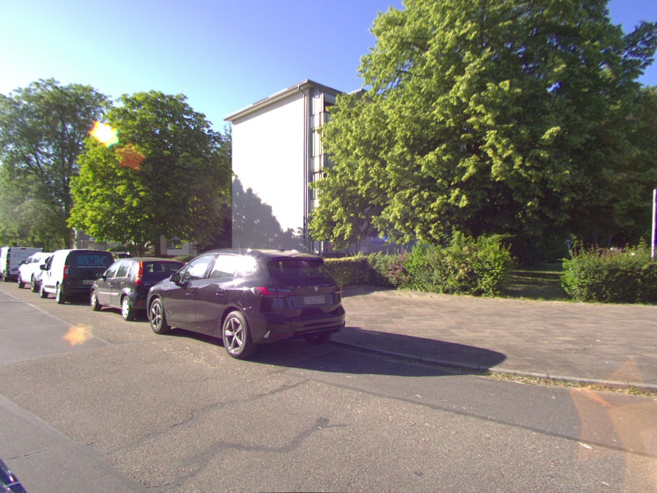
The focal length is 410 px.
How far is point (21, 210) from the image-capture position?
3967cm

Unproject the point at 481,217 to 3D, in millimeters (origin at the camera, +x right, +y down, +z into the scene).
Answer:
(5759, -1065, 15940)

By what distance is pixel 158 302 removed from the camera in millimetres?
7650

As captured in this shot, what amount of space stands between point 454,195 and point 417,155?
308 centimetres

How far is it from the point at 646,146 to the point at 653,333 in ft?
36.3

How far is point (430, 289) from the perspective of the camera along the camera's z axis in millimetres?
14120

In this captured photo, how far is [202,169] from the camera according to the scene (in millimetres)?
21533

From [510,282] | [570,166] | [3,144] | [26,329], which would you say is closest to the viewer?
[26,329]

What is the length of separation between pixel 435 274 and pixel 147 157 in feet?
54.7

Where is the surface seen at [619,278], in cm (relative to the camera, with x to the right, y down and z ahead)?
(808, 86, 1194)

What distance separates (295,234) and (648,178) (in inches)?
726

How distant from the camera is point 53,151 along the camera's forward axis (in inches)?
1794

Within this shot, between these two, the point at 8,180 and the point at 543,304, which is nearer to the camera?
the point at 543,304

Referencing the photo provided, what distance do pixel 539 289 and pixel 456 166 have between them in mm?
4857

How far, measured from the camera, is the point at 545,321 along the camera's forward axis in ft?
28.4

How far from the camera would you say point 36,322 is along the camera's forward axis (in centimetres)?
907

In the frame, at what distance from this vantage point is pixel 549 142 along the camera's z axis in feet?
43.4

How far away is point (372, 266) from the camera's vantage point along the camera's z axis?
15.9m

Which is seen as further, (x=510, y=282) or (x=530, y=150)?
(x=530, y=150)

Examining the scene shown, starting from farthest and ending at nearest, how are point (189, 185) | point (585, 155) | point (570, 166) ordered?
1. point (189, 185)
2. point (585, 155)
3. point (570, 166)

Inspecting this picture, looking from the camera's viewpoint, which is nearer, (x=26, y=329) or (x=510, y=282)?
(x=26, y=329)

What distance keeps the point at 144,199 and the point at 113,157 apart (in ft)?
10.6

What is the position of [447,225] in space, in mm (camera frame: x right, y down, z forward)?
(4042, -695, 14276)
